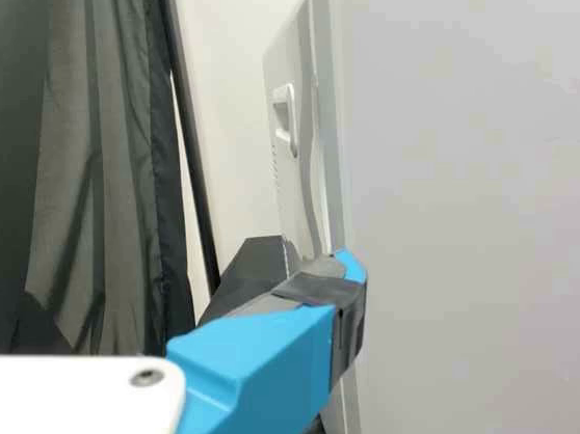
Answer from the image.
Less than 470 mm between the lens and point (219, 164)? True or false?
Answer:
false
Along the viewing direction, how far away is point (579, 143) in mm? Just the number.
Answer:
219
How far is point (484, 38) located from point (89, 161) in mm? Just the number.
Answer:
648
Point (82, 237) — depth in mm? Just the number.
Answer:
714
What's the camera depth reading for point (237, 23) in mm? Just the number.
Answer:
1017
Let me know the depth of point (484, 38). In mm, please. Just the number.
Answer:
206
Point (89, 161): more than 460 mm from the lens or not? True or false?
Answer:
true
